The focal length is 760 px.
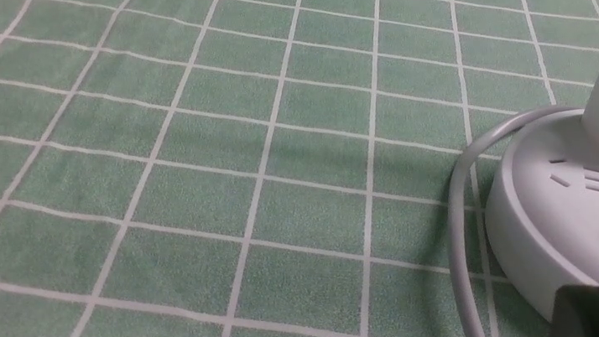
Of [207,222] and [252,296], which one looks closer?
[252,296]

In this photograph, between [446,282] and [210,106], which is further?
[210,106]

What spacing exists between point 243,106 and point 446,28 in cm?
15.7

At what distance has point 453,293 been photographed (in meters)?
0.30

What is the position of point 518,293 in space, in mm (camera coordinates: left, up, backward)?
(-87, -50, -300)

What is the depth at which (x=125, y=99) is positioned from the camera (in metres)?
0.38

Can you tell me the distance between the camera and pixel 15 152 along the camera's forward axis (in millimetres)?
340

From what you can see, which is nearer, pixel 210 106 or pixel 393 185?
pixel 393 185

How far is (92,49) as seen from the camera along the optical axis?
1.345 feet

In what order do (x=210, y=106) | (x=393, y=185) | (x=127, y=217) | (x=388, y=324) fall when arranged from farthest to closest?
(x=210, y=106) → (x=393, y=185) → (x=127, y=217) → (x=388, y=324)

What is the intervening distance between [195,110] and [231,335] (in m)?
0.14

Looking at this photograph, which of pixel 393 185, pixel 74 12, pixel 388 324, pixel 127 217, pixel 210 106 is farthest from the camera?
pixel 74 12

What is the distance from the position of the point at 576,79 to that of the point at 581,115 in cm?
9.4

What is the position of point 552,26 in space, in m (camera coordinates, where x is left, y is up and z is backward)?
(-0.162, 0.091, -0.479)

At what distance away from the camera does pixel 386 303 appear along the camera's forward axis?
0.957 ft

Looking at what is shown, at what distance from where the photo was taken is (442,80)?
0.42m

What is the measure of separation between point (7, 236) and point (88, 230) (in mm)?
30

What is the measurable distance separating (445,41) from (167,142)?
0.626ft

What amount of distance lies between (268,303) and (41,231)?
9.6 centimetres

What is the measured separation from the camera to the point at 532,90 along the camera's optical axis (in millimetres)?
419

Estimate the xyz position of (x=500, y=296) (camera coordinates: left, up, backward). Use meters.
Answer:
(-0.079, -0.051, -0.299)

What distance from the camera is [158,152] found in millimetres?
348

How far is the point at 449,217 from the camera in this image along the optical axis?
31.6 centimetres
